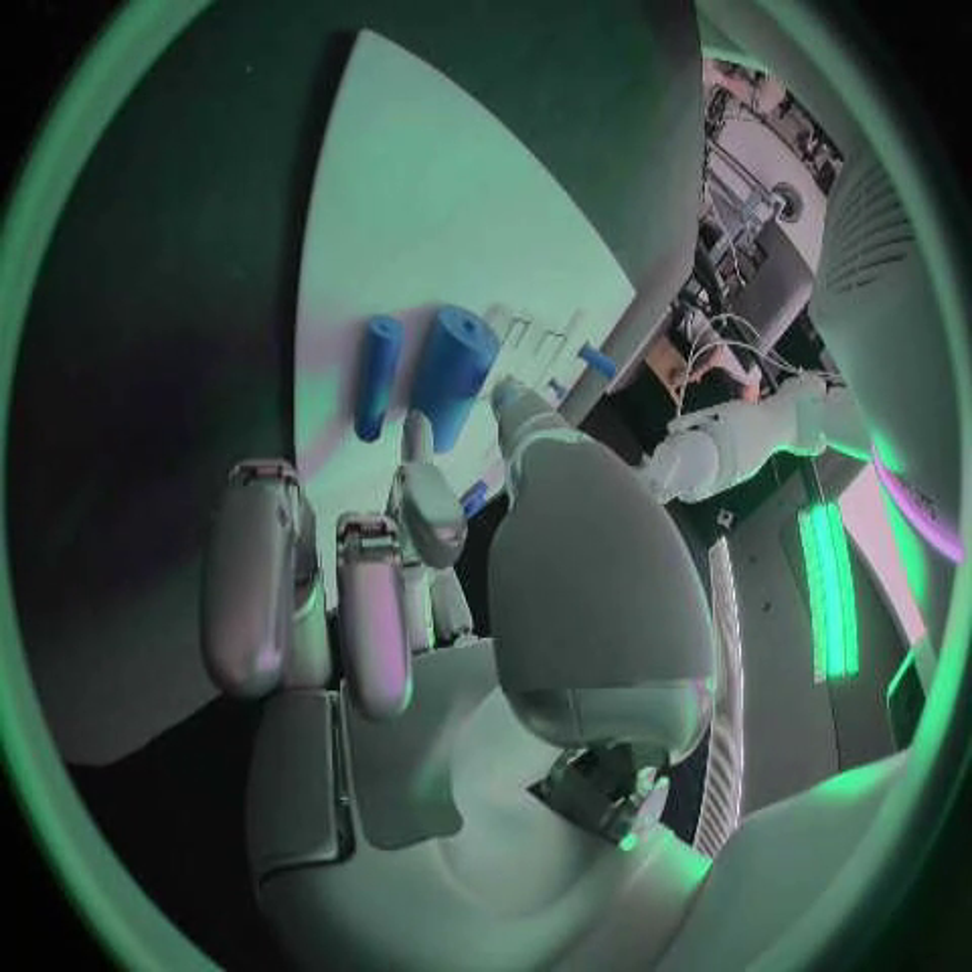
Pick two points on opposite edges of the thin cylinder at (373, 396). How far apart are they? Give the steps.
Actual size ≈ 4.9 cm
Edges: (366, 442), (387, 318)
Apparent size = √((387 − 366)² + (442 − 318)²) = 126 px
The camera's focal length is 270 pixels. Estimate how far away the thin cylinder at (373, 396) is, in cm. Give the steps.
Distance from the camera = focal length × actual size ÷ apparent size = 270 × 4.9 ÷ 126 = 10.5 cm
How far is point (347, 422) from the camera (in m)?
0.123
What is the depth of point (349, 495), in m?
0.166
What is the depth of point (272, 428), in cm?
9.4
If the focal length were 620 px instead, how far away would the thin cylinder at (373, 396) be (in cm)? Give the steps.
Distance from the camera = focal length × actual size ÷ apparent size = 620 × 4.9 ÷ 126 = 24.1 cm
